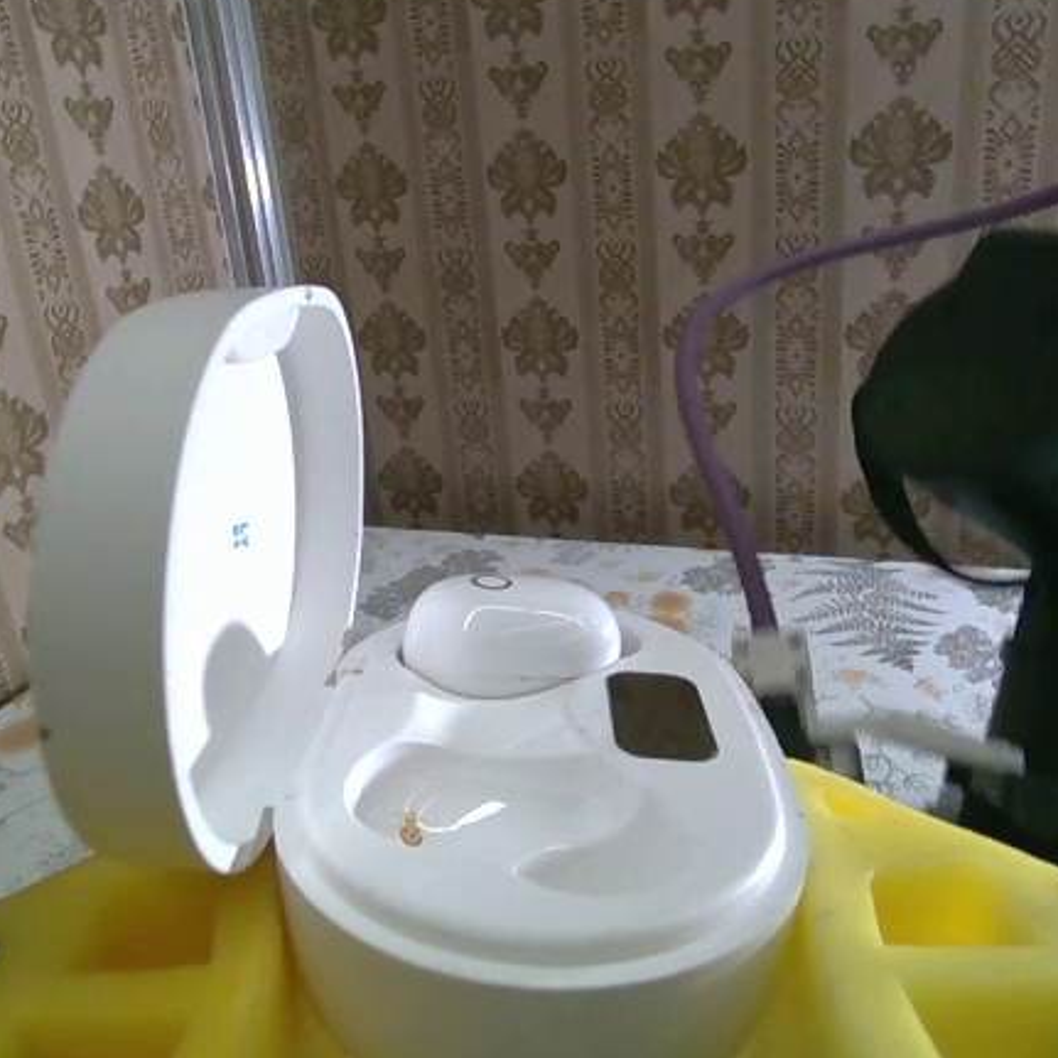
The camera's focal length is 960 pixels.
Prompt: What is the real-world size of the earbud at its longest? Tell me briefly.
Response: 2.0 cm, roughly.

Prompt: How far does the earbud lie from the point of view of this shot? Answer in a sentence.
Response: Its depth is about 8.8 cm.

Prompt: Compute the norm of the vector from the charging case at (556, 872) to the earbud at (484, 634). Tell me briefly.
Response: Somewhere around 2.8 cm.

